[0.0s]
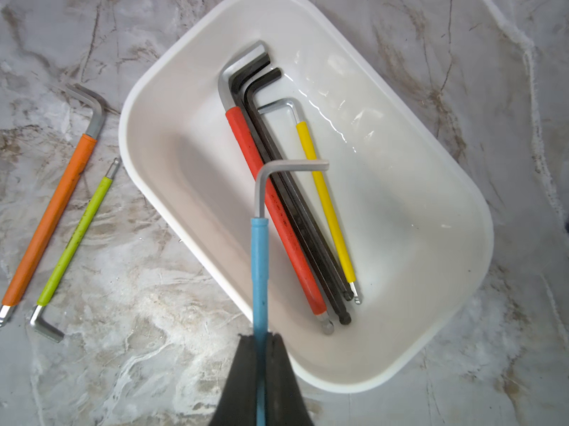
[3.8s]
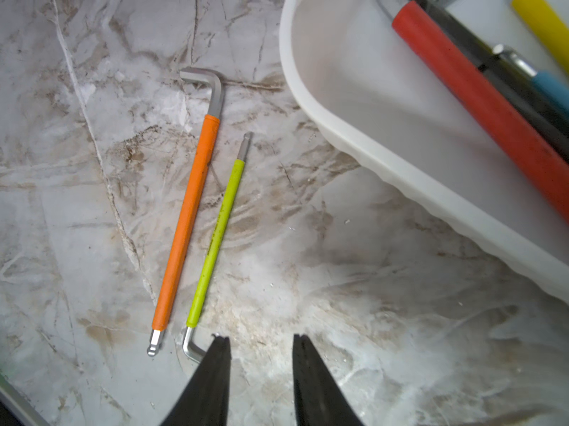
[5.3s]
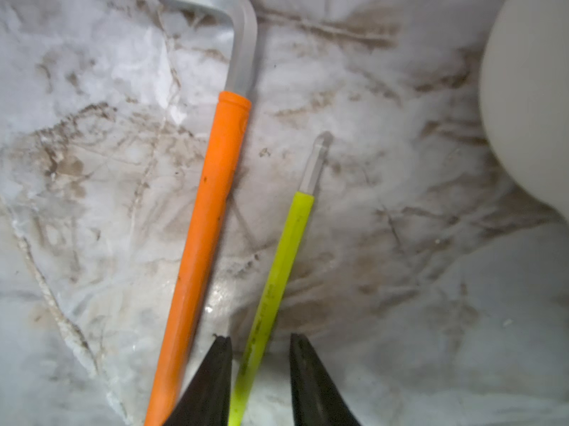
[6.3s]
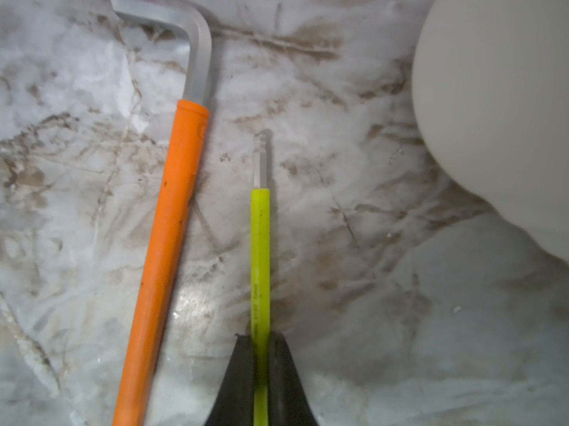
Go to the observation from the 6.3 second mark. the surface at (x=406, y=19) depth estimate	0.090 metres
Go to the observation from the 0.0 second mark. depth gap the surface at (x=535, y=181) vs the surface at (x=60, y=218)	0.041 metres
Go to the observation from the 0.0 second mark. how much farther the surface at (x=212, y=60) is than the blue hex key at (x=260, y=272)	0.095 metres
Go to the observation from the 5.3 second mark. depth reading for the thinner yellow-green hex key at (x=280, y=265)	0.090 metres
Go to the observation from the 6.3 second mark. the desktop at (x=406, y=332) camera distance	0.098 metres
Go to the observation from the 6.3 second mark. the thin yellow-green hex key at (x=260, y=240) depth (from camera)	0.088 metres
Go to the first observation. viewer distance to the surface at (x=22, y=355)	0.197 metres
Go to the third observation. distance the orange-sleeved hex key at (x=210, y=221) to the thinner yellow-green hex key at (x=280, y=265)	0.030 metres
